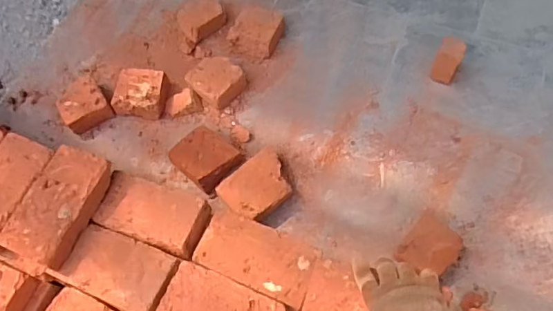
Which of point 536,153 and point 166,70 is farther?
point 166,70

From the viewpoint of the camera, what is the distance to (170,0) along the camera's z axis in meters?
1.17

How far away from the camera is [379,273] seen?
2.128 feet

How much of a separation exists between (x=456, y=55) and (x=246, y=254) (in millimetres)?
581

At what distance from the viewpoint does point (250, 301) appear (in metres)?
0.74

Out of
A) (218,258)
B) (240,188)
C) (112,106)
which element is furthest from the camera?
(112,106)

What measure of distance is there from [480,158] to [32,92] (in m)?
1.01

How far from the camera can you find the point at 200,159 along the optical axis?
0.94 meters

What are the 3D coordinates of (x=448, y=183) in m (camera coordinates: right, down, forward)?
(0.347, 0.057, 0.941)

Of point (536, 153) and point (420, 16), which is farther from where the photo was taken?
point (420, 16)

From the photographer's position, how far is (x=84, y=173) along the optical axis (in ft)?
2.63

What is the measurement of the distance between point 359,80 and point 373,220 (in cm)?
32.5

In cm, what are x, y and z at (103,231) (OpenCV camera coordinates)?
(-30.1, 13.3, 80.9)

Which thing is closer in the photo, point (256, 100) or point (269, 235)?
point (269, 235)

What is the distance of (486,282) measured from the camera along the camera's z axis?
86.9 centimetres

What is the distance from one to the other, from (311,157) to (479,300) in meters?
0.42

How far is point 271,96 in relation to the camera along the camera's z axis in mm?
1056

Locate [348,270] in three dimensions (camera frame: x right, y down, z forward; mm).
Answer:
(106, 170, 688)

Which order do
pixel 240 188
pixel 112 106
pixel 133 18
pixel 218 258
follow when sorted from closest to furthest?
pixel 218 258
pixel 240 188
pixel 112 106
pixel 133 18

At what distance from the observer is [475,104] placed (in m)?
1.02

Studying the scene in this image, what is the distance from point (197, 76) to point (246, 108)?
12.9cm

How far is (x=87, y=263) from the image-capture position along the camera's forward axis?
78.7cm

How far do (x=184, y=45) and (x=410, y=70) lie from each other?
52.5 centimetres
